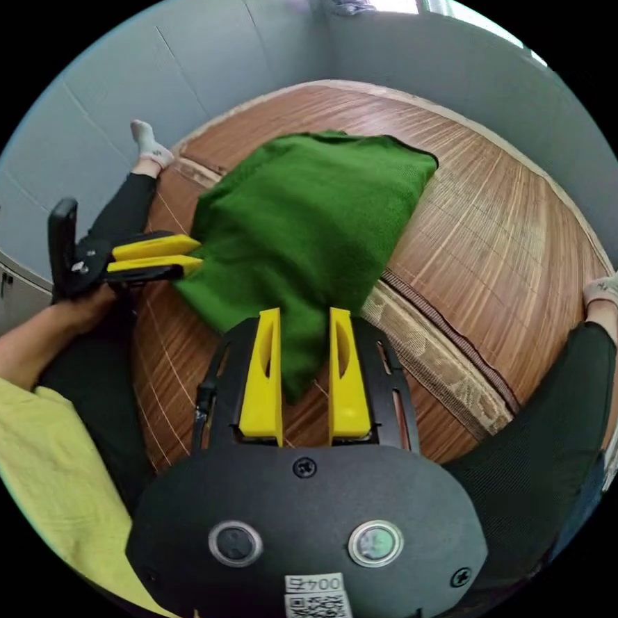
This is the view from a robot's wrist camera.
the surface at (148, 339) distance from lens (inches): 9.1
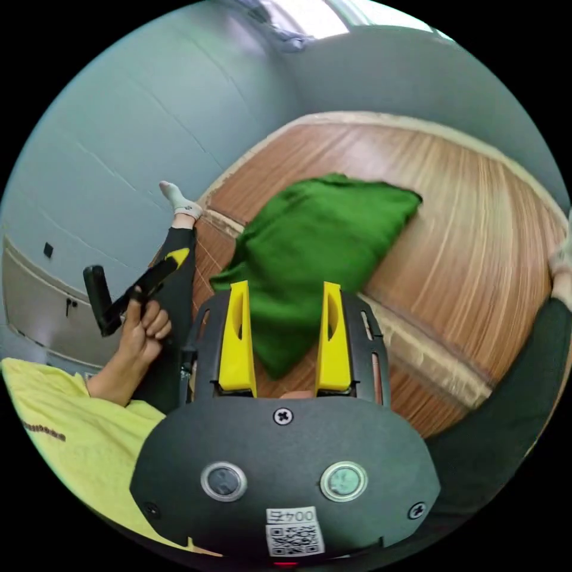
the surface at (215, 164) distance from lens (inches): 37.0
